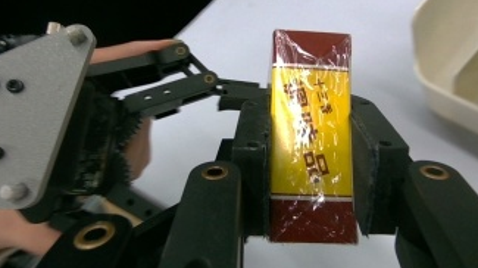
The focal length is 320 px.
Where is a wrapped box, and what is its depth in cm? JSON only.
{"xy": [312, 128], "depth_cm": 9.5}
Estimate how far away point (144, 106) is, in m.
0.163
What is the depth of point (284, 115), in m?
0.096
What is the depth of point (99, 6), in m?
1.174
